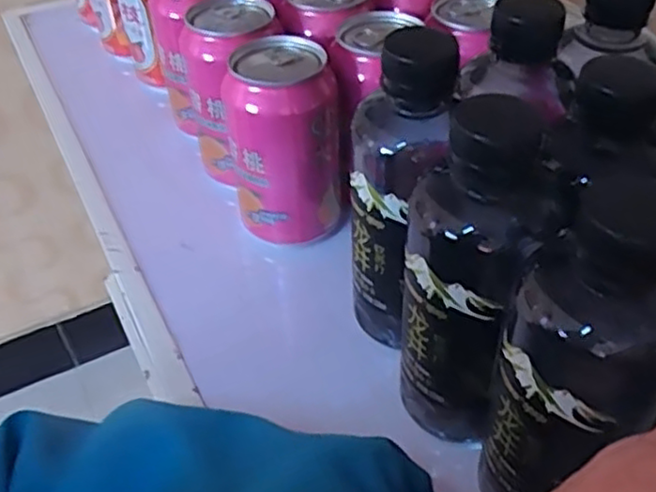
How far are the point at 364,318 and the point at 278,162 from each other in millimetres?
100

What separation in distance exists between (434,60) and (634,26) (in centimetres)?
12.2

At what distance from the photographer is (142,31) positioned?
20.91 inches

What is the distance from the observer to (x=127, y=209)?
745mm

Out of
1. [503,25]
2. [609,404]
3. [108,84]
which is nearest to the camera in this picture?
[609,404]

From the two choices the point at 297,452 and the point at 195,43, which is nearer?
the point at 297,452

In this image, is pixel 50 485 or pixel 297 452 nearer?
pixel 297 452

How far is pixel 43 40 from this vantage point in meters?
0.68

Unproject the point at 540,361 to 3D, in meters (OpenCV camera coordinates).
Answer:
(0.071, 0.039, 0.229)

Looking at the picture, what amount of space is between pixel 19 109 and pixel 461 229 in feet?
3.01

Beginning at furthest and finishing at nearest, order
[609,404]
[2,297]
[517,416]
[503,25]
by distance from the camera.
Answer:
[2,297] > [503,25] > [517,416] > [609,404]

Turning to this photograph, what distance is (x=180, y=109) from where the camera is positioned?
1.621 feet

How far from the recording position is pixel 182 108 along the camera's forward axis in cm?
49.1

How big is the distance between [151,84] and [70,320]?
82.4 centimetres

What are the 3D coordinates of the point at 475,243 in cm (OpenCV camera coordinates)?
(5.5, -0.1, 25.6)

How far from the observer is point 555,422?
0.23 m

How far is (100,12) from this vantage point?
0.58 meters

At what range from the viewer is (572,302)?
223 mm

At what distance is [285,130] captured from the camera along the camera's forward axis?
1.236 feet

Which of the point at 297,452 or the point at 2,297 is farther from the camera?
the point at 2,297

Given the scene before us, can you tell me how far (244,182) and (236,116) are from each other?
1.64 inches

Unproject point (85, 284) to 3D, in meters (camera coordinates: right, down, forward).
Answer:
(-0.426, 0.067, 1.251)
